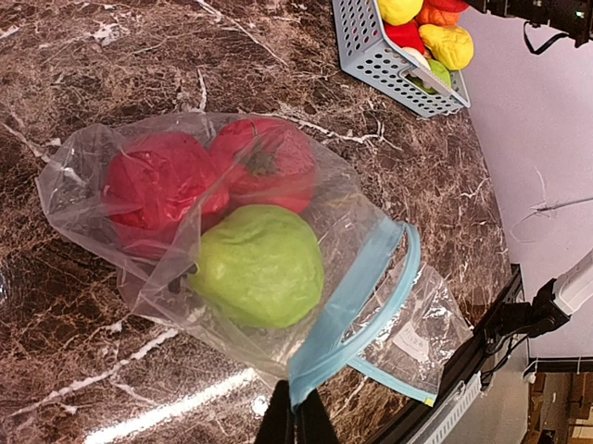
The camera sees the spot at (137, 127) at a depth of 21.7 centimetres.
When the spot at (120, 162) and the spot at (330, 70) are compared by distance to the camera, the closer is the spot at (120, 162).
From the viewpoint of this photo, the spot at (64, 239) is 17.7 centimetres away.
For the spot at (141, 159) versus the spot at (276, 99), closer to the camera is the spot at (141, 159).
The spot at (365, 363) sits 29.4 centimetres from the camera.
